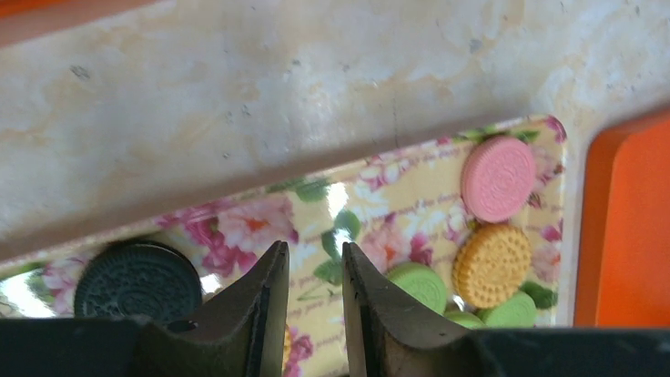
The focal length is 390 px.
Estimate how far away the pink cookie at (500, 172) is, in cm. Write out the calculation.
Physical size ≈ 4.4 cm
Endpoints: (478, 218), (517, 139)
Size in the image = √((517 - 478)² + (218 - 139)²) = 88 px
Depth = focal length · physical size / size in the image = 390 · 4.4 / 88 = 19.5 cm
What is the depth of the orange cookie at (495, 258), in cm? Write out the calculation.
Physical size ≈ 4.8 cm
Endpoints: (467, 302), (517, 227)
Size in the image = √((517 - 467)² + (302 - 227)²) = 90 px
Depth = focal length · physical size / size in the image = 390 · 4.8 / 90 = 20.8 cm
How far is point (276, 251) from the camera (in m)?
0.13
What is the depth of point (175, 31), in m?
0.14
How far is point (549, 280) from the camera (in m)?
0.23
